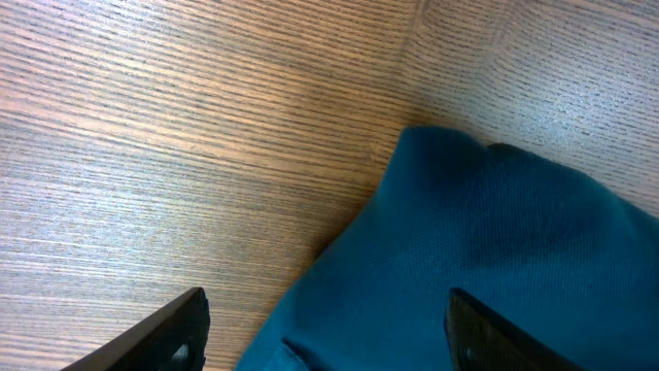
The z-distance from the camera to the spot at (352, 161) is 155 millimeters.
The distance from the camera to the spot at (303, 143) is 149 millimeters.
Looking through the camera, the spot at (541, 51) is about 142 millimeters away.
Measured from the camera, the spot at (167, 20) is 122 millimeters away.
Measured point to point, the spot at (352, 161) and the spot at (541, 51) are 94 millimeters apart.
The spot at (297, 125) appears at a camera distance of 145 millimeters.
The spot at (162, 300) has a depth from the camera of 178 millimeters.
